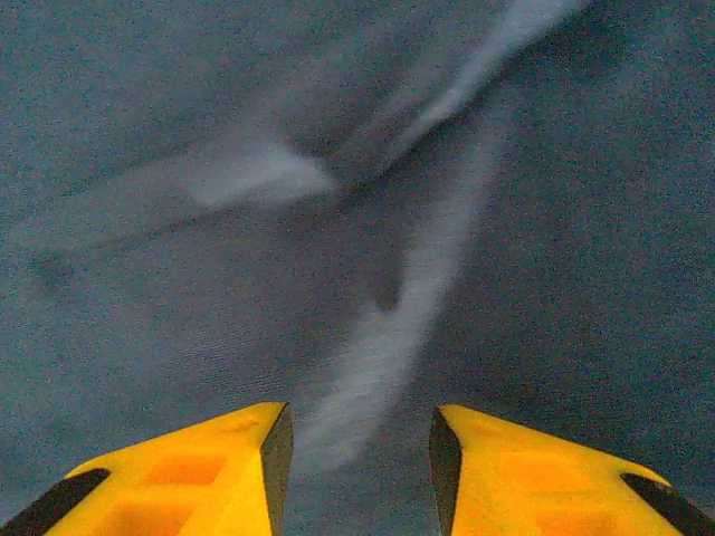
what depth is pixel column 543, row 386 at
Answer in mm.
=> It's roughly 102mm from the lens.
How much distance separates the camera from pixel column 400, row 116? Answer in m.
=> Estimated at 0.098m.
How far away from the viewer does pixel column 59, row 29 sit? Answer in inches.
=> I'd say 4.6in.
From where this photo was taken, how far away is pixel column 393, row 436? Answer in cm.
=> 11.5cm from the camera.
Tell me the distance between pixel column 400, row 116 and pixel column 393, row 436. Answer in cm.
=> Around 8.0cm.
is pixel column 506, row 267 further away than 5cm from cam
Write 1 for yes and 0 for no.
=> 1
